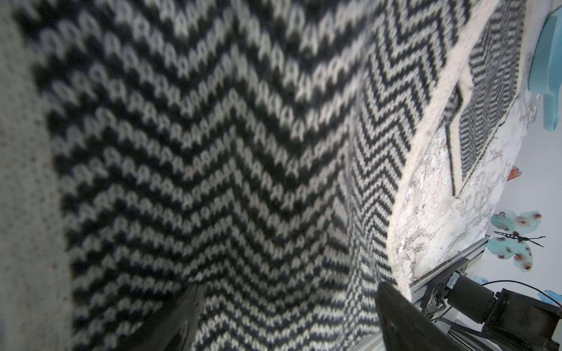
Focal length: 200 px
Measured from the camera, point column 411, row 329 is 65 millimeters away.
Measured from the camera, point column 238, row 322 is 102 millimeters away.
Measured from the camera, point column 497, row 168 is 419 millimeters away.
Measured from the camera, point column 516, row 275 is 544 millimeters away.
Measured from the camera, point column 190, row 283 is 91 millimeters away.
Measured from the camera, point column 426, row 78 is 125 millimeters away.
